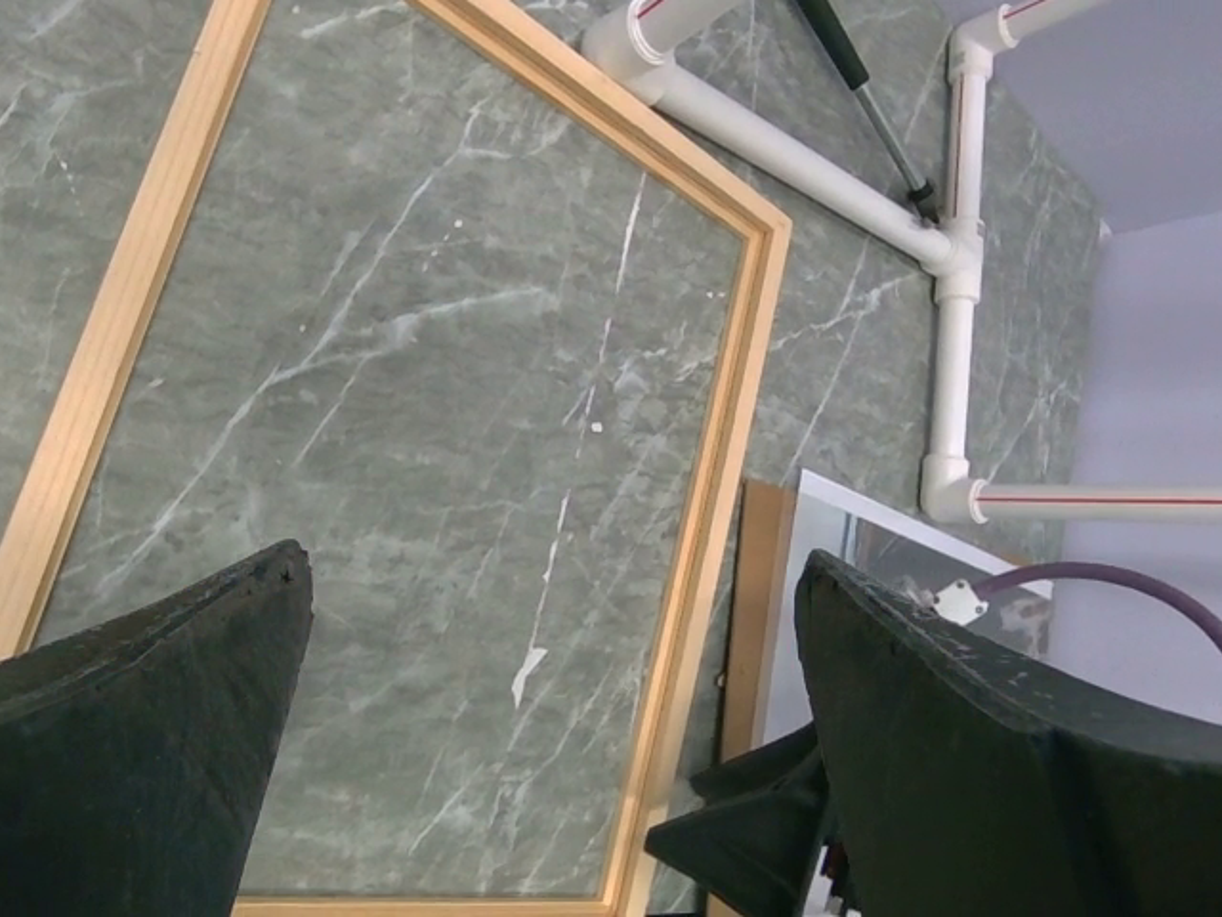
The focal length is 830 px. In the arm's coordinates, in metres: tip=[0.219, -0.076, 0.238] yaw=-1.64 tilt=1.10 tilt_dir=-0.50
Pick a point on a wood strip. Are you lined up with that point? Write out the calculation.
Wood strip: pixel (6, 616)
Spot straight below the gripper: (207, 531)
Error right in the picture ~ -0.065 m
Error up in the picture ~ -0.029 m
Picture right, in the arm's axes = (cos(yaw), sin(yaw)) = (cos(-1.64), sin(-1.64)) = (-0.069, -0.998)
Picture up, in the arm's axes = (-sin(yaw), cos(yaw)) = (0.998, -0.069)
Move = error right * picture right + error up * picture up = -0.065 * (-0.069, -0.998) + (-0.029) * (0.998, -0.069) = (-0.024, 0.067) m
Target = tip + move = (0.219, -0.076) + (-0.024, 0.067) = (0.195, -0.009) m
Length of the move = sqrt((-0.024)**2 + 0.067**2) = 0.071 m
Lined up (within 0.02 m)? 0.071 >= 0.02, so no
